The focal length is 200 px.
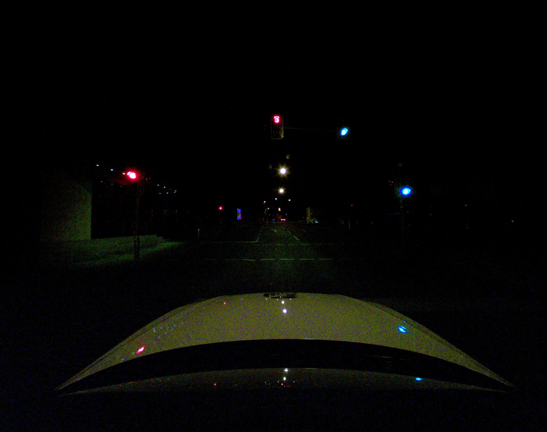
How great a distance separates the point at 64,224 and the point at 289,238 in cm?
1123

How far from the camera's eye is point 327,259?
23.9 ft

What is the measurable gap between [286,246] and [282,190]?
3935 cm

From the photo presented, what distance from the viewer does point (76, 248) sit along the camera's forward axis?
6797 mm

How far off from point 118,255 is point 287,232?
13.6 meters

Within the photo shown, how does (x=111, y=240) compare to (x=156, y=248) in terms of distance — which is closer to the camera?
(x=111, y=240)

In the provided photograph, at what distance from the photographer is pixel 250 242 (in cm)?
1250

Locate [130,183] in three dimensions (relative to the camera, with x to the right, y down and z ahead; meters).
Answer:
(-5.72, -1.19, 7.95)

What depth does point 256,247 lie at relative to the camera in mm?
10402

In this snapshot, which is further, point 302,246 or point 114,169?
point 302,246

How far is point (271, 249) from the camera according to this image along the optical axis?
31.5 feet

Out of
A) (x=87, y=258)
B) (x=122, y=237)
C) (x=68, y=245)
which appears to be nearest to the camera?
(x=68, y=245)

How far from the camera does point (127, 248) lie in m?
9.01

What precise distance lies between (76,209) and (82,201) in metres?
0.36

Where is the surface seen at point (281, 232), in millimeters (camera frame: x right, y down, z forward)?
(417, 1697, 19978)

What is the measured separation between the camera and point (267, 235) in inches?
645

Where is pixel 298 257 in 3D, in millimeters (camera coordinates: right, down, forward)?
(772, 1570, 7574)

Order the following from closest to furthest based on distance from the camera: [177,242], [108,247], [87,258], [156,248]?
[87,258], [108,247], [156,248], [177,242]

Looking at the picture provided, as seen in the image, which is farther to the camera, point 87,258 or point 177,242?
point 177,242

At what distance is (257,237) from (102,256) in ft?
30.3

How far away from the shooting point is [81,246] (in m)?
6.98

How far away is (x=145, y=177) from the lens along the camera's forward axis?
301 inches

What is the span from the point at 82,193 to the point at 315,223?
27.7m
